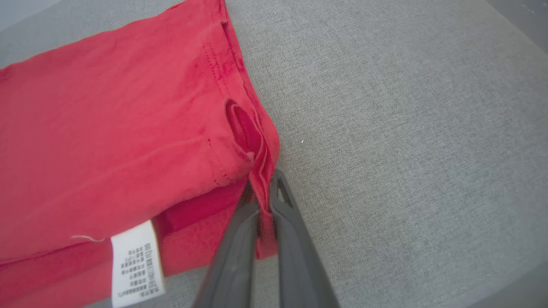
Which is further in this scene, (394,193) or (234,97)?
(234,97)

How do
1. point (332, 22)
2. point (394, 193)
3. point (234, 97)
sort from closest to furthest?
point (394, 193) < point (234, 97) < point (332, 22)

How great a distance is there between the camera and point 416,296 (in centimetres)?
11.4

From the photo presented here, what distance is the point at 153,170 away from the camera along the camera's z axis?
137 mm

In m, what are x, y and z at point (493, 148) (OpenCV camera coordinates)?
(0.144, -0.014, 0.132)

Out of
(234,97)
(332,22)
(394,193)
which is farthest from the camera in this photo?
(332,22)

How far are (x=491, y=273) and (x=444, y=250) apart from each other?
2.9 cm

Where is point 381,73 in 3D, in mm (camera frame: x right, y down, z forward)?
(79, -71, 153)

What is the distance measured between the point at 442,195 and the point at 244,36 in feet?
0.619

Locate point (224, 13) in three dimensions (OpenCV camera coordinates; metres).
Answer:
(-0.044, -0.137, 0.179)

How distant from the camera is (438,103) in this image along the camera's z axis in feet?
0.471

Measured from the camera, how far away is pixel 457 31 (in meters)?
0.163

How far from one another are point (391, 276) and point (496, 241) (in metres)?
0.068

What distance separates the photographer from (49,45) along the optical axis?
0.675 ft

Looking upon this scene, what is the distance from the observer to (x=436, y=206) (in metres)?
0.126

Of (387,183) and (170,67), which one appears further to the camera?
(170,67)

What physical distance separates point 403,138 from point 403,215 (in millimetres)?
51

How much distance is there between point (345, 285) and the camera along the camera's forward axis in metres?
0.118

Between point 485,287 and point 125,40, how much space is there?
0.326 metres

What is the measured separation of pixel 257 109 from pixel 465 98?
0.485 ft

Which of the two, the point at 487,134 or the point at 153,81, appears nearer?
the point at 487,134

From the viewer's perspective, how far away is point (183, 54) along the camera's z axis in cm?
17.0

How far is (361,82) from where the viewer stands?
0.152 m
